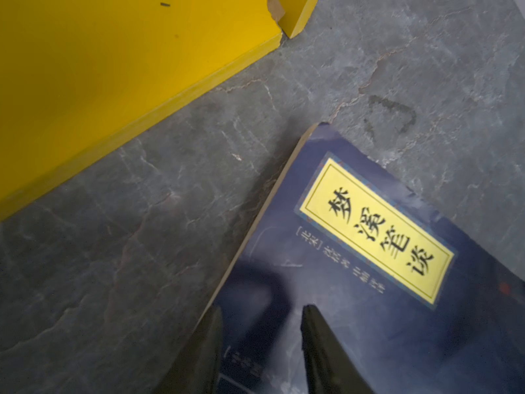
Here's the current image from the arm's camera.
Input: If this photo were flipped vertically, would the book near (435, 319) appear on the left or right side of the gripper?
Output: right
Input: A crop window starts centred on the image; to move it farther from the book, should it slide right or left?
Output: left
